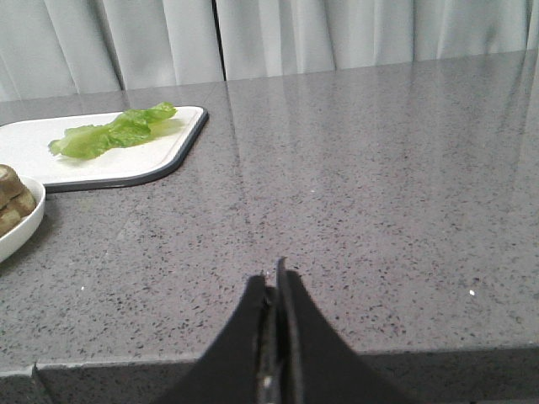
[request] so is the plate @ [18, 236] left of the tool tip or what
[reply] Yes
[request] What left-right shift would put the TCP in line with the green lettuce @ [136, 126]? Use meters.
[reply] Left by 0.16 meters
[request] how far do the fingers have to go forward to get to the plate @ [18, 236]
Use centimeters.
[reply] 17 centimeters
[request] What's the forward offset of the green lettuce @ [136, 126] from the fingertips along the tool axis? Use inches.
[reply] 15 inches
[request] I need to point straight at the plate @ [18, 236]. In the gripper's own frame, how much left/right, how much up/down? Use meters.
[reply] Left by 0.18 meters, then down by 0.06 meters
